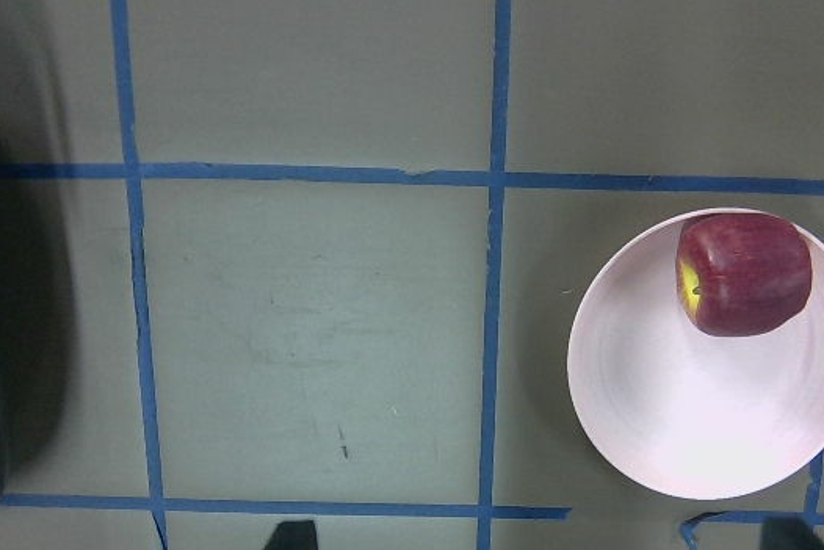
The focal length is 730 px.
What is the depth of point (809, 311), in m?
0.492
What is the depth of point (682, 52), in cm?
46.2
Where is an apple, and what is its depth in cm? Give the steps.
Position in the image: (744, 267)
Endpoints: (677, 275), (810, 275)
Size in the image = 810 - 677 = 133 px
Physical size ≈ 7.7 cm
Depth = focal length · physical size / size in the image = 730 · 7.7 / 133 = 42.3 cm
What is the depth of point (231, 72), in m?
0.462
